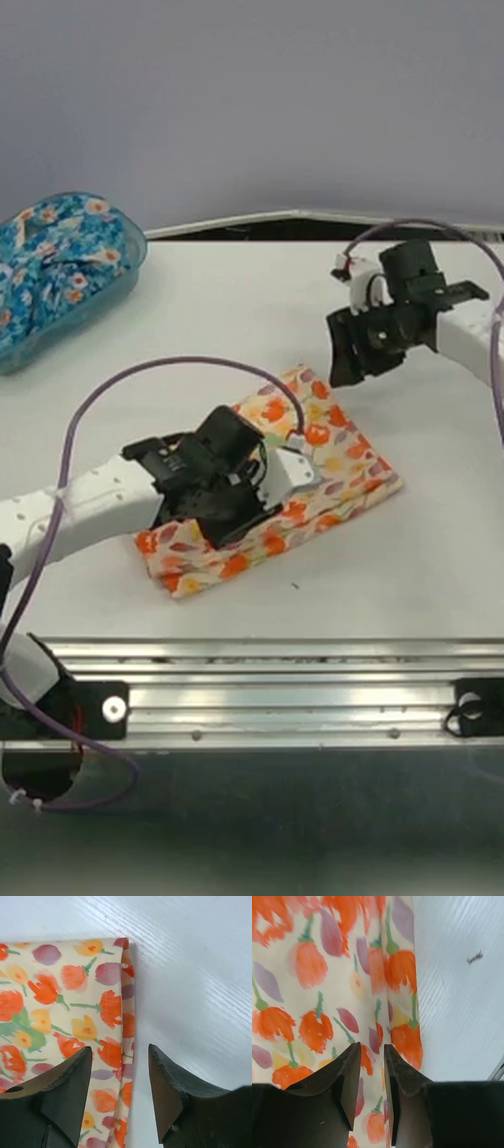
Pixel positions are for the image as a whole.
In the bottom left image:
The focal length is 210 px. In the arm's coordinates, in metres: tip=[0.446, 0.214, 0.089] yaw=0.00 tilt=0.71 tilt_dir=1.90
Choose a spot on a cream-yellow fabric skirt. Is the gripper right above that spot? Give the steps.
Cream-yellow fabric skirt: pixel (37, 996)
Where the gripper would land: (137, 1031)
Offset right in the picture ~ -0.100 m
Offset up in the picture ~ 0.034 m
Picture right, in the arm's axes = (cos(yaw), sin(yaw)) = (cos(0.00), sin(0.00)) = (1.000, 0.000)
Picture up, in the arm's axes = (-sin(yaw), cos(yaw)) = (0.000, 1.000)
Move = offset right * picture right + offset up * picture up = -0.100 * (1.000, 0.000) + 0.034 * (0.000, 1.000) = (-0.100, 0.034) m
Goal = tip + move = (0.446, 0.214) + (-0.100, 0.034) = (0.346, 0.248) m
Distance to move = sqrt((-0.100)**2 + 0.034**2) = 0.106 m
Lined up (within 0.02 m)? 0.106 >= 0.02, so no
